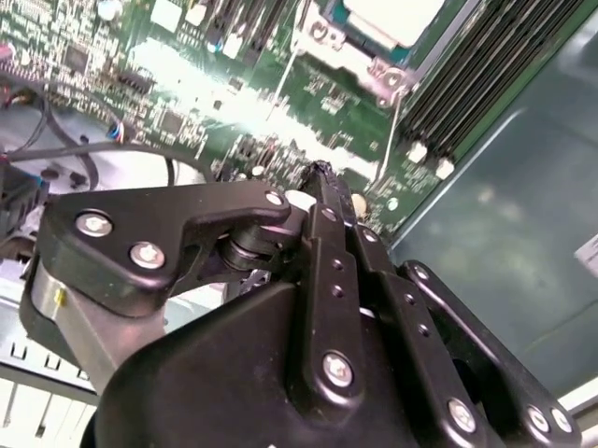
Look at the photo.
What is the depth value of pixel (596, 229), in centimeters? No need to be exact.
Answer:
Roughly 14 cm.
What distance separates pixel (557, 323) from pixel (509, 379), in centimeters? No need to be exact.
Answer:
Roughly 6 cm.
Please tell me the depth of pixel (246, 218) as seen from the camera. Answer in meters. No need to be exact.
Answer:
Roughly 0.10 m.
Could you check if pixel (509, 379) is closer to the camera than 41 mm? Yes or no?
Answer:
No.
